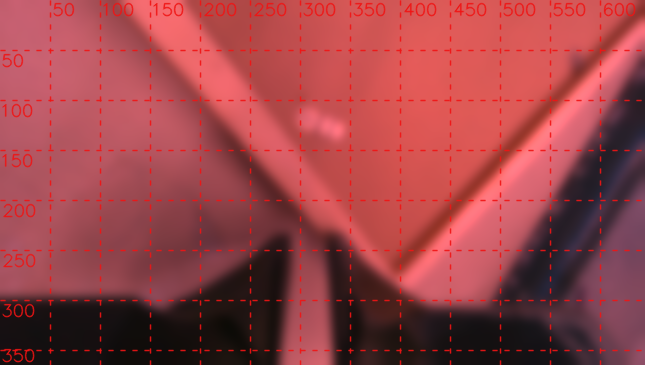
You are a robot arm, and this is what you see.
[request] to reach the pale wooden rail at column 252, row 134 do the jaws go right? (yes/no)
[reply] no
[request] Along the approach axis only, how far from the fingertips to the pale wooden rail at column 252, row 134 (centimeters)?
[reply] It's 1.4 centimetres.
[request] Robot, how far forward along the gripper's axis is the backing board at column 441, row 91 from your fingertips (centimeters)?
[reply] Something like 7.0 centimetres.
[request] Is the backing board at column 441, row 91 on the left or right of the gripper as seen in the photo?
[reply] Hmm, right.
